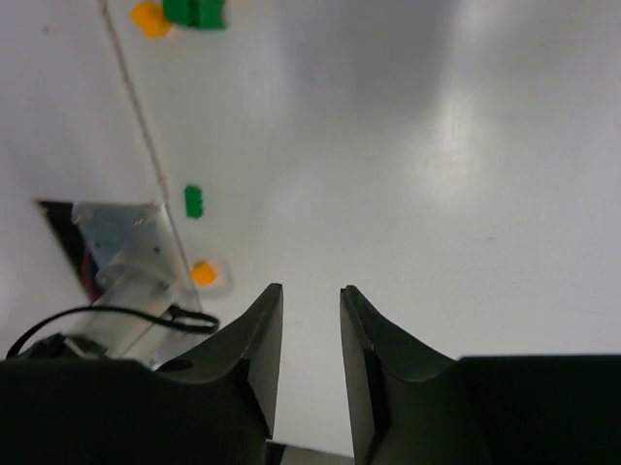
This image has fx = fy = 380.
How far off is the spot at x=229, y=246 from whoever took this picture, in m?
Somewhere near 0.306m.
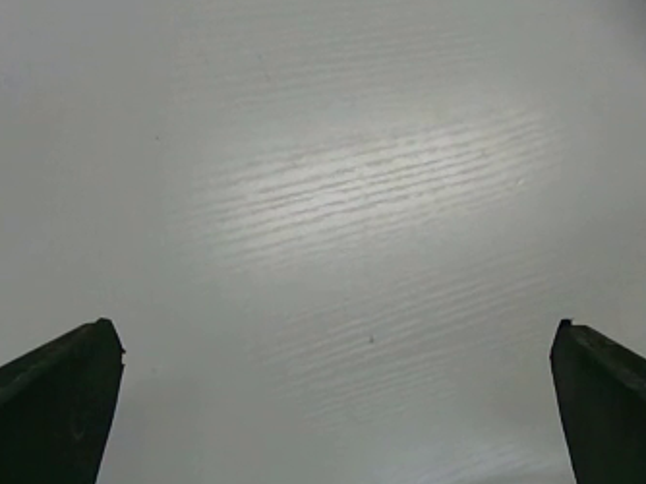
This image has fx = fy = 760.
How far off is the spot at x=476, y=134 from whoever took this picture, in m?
Somewhere near 0.377m.
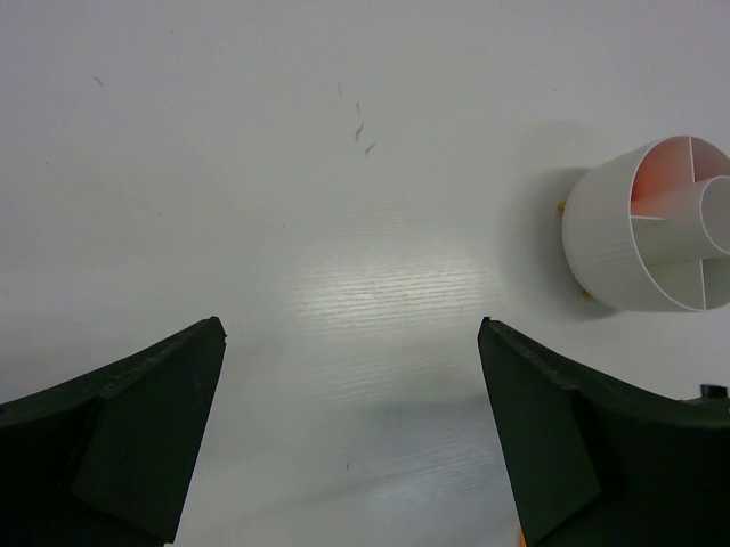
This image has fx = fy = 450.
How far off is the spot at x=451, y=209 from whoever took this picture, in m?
Somewhere near 0.399m.
